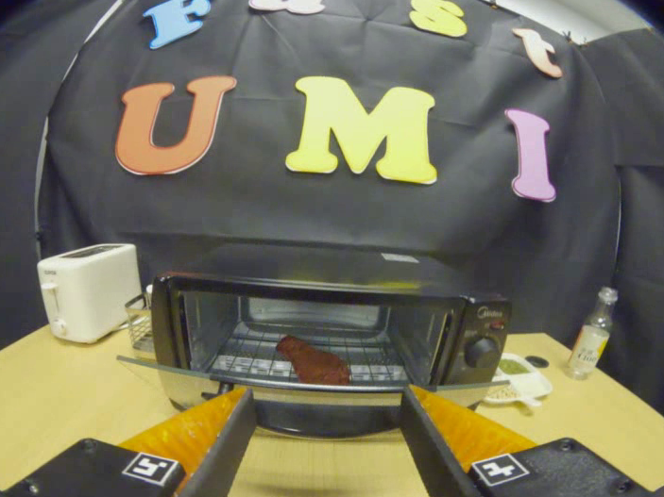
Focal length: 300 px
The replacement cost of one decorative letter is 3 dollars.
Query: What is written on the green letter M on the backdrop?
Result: The letter M is yellow, with no visible writing on it.
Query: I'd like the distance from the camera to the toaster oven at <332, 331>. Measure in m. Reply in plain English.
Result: It's roughly 0.487 meters from the lens.
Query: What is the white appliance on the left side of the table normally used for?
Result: It is normally used for toasting slices of bread.
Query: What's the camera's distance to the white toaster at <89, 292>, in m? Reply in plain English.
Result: Roughly 0.402 meters from the viewpoint.
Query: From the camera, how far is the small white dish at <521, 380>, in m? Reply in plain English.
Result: It's roughly 0.376 meters from the lens.
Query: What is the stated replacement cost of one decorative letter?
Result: 3 dollars.
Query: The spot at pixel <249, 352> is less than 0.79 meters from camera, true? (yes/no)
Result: yes
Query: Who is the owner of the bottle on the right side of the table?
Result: The photo cannot show that.
